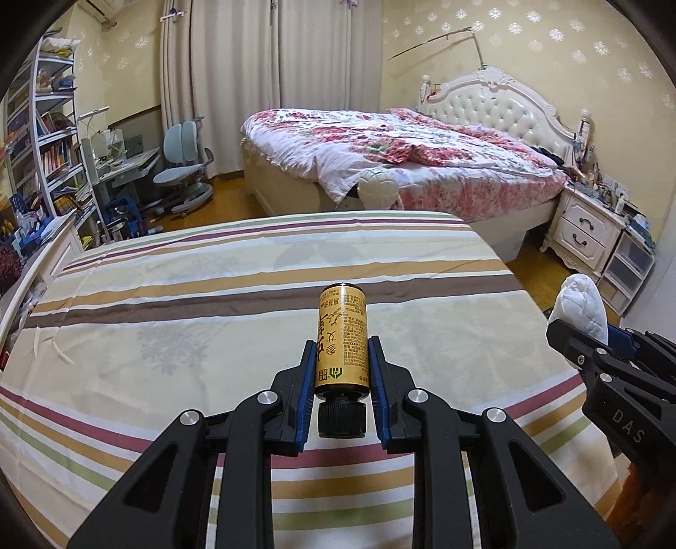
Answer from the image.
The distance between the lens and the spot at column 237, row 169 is 2414 mm.
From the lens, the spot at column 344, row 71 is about 2196 mm away.
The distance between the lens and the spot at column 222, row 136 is 2107 mm.
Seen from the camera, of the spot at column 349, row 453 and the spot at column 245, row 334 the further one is the spot at column 245, row 334.
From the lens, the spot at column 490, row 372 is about 174 mm away.
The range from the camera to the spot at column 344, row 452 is 134 mm.
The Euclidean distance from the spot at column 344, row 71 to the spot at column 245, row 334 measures 3160 mm.
